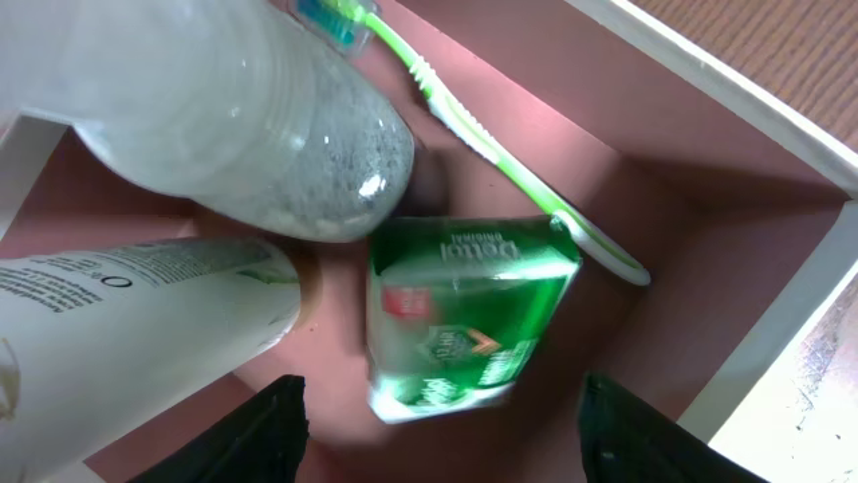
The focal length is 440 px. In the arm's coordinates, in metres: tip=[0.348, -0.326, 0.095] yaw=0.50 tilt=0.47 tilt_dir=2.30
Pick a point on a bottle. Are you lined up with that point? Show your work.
Bottle: at (209, 99)
Going straight down, the gripper lands at: (455, 318)
Gap right in the picture ~ -0.035 m
Gap up in the picture ~ 0.058 m
Picture right, in the arm's axes = (cos(yaw), sin(yaw)) = (cos(0.50), sin(0.50)) = (0.878, 0.479)
Picture up, in the arm's axes = (-sin(yaw), cos(yaw)) = (-0.479, 0.878)
Move = gap right * picture right + gap up * picture up = -0.035 * (0.878, 0.479) + 0.058 * (-0.479, 0.878) = (-0.059, 0.034) m
New position = tip + move = (0.348, -0.326) + (-0.059, 0.034) = (0.289, -0.292) m
Length of the move = sqrt((-0.059)**2 + 0.034**2) = 0.068 m
Lined up (within 0.02 m)? 0.068 >= 0.02, so no
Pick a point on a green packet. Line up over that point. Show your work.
Green packet: at (472, 277)
Going straight down, the gripper lands at: (455, 318)
Gap right in the picture ~ 0.009 m
Gap up in the picture ~ 0.023 m
Picture right, in the arm's axes = (cos(yaw), sin(yaw)) = (cos(0.50), sin(0.50)) = (0.878, 0.479)
Picture up, in the arm's axes = (-sin(yaw), cos(yaw)) = (-0.479, 0.878)
Move = gap right * picture right + gap up * picture up = 0.009 * (0.878, 0.479) + 0.023 * (-0.479, 0.878) = (-0.003, 0.025) m
New position = tip + move = (0.348, -0.326) + (-0.003, 0.025) = (0.345, -0.301) m
Length of the move = sqrt((-0.003)**2 + 0.025**2) = 0.025 m
Lined up before the move (within 0.02 m)? 0.025 >= 0.02, so no
